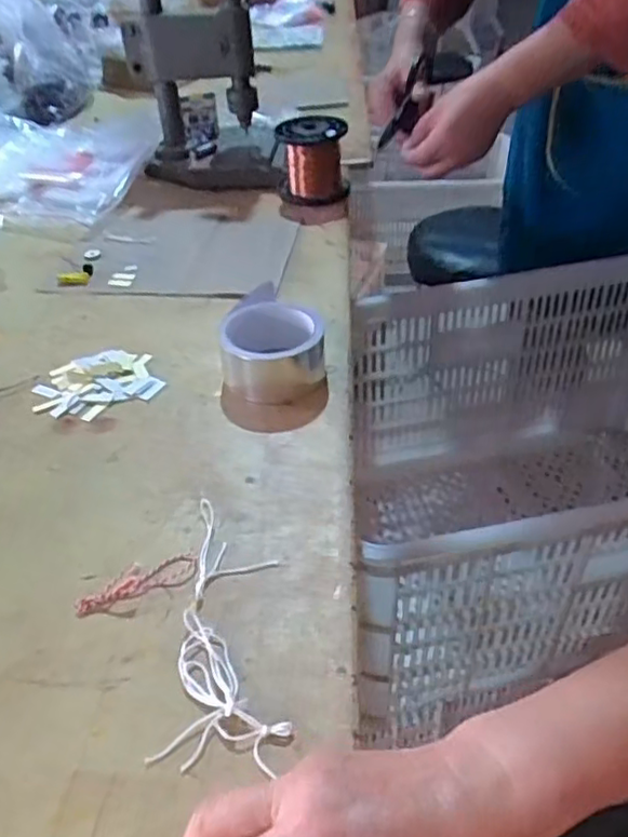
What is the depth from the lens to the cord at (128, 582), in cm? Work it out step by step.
Opposite edges: (75, 606), (195, 562)
Physical size parallel to the image plane: about 8.4 cm
Size in pixels = sqrt((195 - 75)^2 + (606 - 562)^2) = 128 px
Focal length: about 680 px
Distance from the camera = focal length * physical size / size in pixels = 680 * 8.4 / 128 = 44.6 cm
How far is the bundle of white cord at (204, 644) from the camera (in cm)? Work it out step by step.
Opposite edges: (206, 498), (149, 765)
Physical size parallel to the image plane: about 17.0 cm
Size in pixels = sqrt((206 - 149)^2 + (765 - 498)^2) = 273 px
Distance from the camera = focal length * physical size / size in pixels = 680 * 17.0 / 273 = 42.3 cm
